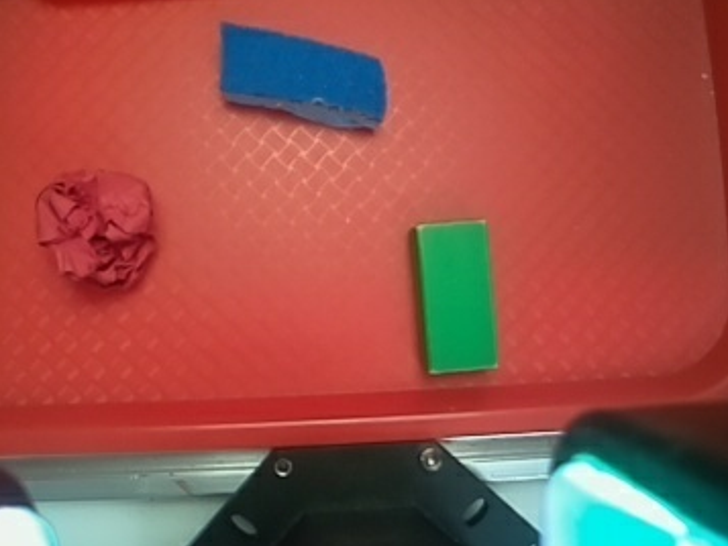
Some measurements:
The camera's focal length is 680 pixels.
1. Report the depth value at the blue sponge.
Approximately 269 millimetres.
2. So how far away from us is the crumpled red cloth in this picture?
I'd estimate 251 millimetres.
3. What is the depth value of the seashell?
This photo doesn't show any seashell.
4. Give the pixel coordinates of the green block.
(x=453, y=298)
